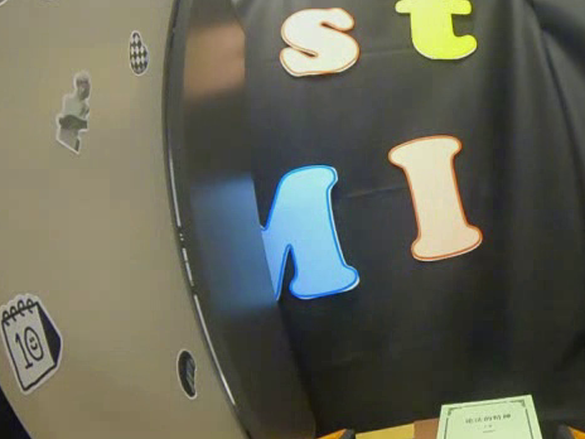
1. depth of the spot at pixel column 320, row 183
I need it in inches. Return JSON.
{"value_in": 32.8}
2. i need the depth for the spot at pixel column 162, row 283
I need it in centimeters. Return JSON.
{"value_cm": 32.3}
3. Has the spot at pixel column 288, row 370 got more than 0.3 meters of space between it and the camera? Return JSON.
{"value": true}
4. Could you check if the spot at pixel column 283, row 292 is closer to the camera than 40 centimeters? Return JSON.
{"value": false}
